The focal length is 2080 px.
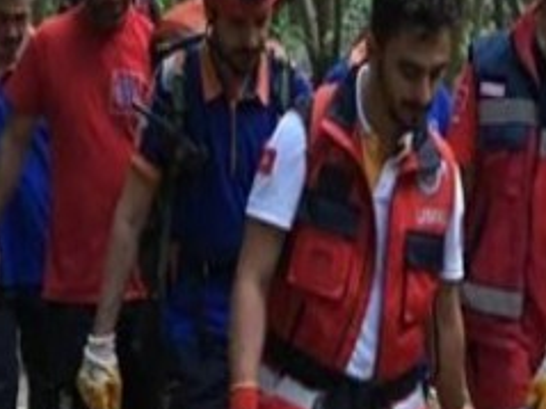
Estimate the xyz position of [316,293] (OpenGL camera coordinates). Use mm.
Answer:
(99, -203, -4748)

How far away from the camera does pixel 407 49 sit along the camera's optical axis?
4.65 meters

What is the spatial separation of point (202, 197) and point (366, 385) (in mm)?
913

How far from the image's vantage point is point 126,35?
6.41 m

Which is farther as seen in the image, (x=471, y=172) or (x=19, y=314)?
(x=19, y=314)

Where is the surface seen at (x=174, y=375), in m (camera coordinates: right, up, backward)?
(-0.26, -0.46, -5.58)

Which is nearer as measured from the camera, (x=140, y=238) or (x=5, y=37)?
(x=140, y=238)

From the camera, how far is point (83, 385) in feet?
18.2

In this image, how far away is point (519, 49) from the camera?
575cm

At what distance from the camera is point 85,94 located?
20.9 feet

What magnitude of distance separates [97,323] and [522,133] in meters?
1.27

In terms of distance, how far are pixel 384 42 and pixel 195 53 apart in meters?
1.02

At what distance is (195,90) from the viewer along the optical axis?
5533 millimetres

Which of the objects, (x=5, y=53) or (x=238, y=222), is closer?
(x=238, y=222)

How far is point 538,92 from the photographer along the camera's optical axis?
5725 mm

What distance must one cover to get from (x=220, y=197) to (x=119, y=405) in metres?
0.92

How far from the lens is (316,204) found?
473 centimetres

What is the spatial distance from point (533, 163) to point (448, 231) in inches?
34.9

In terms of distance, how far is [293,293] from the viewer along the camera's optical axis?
4.77m

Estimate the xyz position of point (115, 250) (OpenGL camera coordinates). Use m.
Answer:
(-0.41, -0.12, -5.45)

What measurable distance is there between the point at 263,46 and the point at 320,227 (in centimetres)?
93
